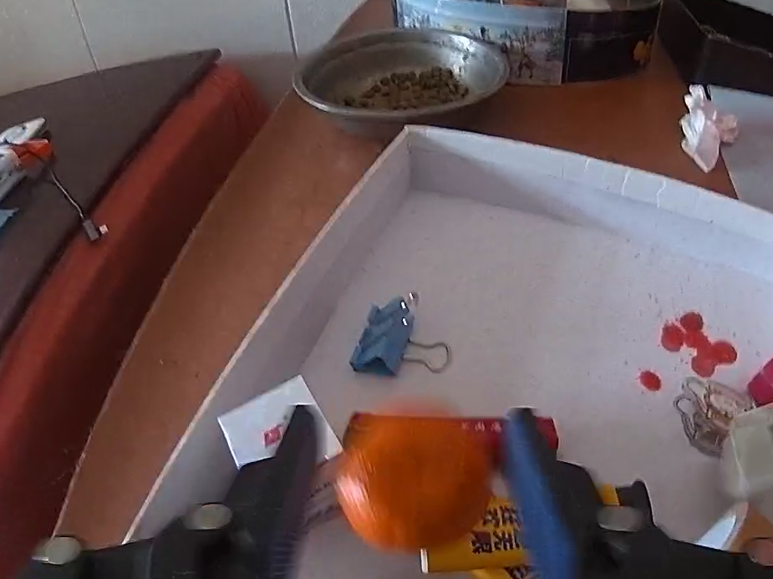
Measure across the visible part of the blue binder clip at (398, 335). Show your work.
Real size ≈ 2.8 cm
Edges: (396, 298), (401, 363)
Size in the image = sqrt((401 - 396)^2 + (363 - 298)^2) = 65 px
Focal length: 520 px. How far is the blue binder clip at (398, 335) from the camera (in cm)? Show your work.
Distance = focal length * real size / size in the image = 520 * 2.8 / 65 = 22.4 cm
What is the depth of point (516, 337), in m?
0.228
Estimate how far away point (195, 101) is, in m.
0.593
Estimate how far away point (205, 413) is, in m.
0.168
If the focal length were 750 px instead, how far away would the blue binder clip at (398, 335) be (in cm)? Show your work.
Distance = focal length * real size / size in the image = 750 * 2.8 / 65 = 32.3 cm
